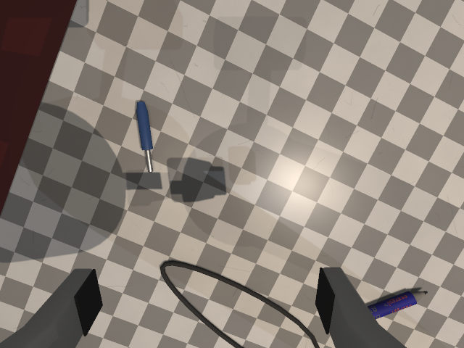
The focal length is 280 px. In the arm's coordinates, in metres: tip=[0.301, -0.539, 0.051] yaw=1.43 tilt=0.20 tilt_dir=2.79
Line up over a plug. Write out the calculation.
Plug: pixel (145, 133)
Where the gripper would land: (213, 209)
Gap right in the picture: about -0.050 m
Gap up in the picture: about 0.064 m
Picture right, in the arm's axes = (cos(yaw), sin(yaw)) = (cos(1.43), sin(1.43)) = (0.140, 0.990)
Picture up, in the arm's axes = (-sin(yaw), cos(yaw)) = (-0.990, 0.140)
Move = gap right * picture right + gap up * picture up = -0.050 * (0.140, 0.990) + 0.064 * (-0.990, 0.140) = (-0.070, -0.041) m
Goal = tip + move = (0.301, -0.539) + (-0.070, -0.041) = (0.231, -0.580) m
Length of the move = sqrt((-0.070)^2 + (-0.041)^2) = 0.081 m
Lined up before the move (within 0.02 m)? 0.081 >= 0.02, so no
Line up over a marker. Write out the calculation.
Marker: pixel (395, 303)
Where the gripper would land: (213, 209)
Gap right in the picture: about 0.160 m
Gap up in the picture: about -0.086 m
Picture right, in the arm's axes = (cos(yaw), sin(yaw)) = (cos(1.43), sin(1.43)) = (0.140, 0.990)
Picture up, in the arm's axes = (-sin(yaw), cos(yaw)) = (-0.990, 0.140)
Move = gap right * picture right + gap up * picture up = 0.160 * (0.140, 0.990) + (-0.086) * (-0.990, 0.140) = (0.108, 0.146) m
Goal = tip + move = (0.301, -0.539) + (0.108, 0.146) = (0.409, -0.393) m
Length of the move = sqrt(0.108^2 + 0.146^2) = 0.182 m
Lined up before the move (within 0.02 m)? 0.182 >= 0.02, so no
